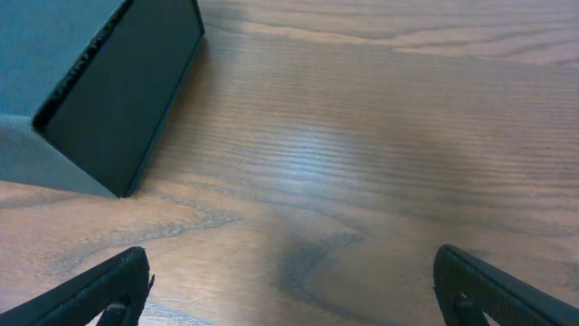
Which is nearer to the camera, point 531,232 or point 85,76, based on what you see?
point 85,76

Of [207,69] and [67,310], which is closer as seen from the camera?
[67,310]

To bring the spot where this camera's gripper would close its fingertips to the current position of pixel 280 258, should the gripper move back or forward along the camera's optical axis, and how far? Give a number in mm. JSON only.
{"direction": "forward", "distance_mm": 87}

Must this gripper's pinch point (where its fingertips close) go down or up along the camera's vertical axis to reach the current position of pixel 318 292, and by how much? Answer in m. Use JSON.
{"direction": "down", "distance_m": 0.042}

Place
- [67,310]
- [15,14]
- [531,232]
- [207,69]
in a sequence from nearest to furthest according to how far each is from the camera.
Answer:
[67,310], [15,14], [531,232], [207,69]

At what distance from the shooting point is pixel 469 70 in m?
0.261

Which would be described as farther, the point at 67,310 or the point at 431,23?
the point at 431,23

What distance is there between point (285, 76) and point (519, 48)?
0.738 ft

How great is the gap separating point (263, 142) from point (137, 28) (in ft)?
0.365

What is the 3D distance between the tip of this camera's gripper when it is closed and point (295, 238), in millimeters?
94

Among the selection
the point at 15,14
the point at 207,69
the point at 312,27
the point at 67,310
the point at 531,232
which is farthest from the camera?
the point at 312,27

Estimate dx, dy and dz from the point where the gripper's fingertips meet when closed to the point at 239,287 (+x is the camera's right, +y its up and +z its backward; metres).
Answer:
(-0.028, -0.040, -0.079)

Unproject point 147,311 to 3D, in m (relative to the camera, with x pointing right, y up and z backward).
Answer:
(-0.080, -0.086, -0.167)

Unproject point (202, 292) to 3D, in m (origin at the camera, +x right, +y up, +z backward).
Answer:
(-0.050, -0.077, -0.172)

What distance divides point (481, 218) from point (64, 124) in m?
0.249

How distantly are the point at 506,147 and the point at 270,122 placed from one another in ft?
0.596

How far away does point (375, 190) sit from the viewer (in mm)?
204

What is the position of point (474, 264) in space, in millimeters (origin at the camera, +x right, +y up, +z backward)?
(50, -27, -77)

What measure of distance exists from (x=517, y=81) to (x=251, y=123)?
0.234 metres

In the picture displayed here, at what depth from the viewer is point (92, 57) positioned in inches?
5.98

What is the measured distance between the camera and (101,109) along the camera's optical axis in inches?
6.46

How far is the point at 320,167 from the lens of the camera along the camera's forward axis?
0.213 meters

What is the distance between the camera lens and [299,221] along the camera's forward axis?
0.193 metres

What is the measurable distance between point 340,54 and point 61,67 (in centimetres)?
21.3

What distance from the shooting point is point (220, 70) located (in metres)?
0.262

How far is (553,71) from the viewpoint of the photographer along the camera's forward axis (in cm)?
26.0

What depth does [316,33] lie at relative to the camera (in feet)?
0.939
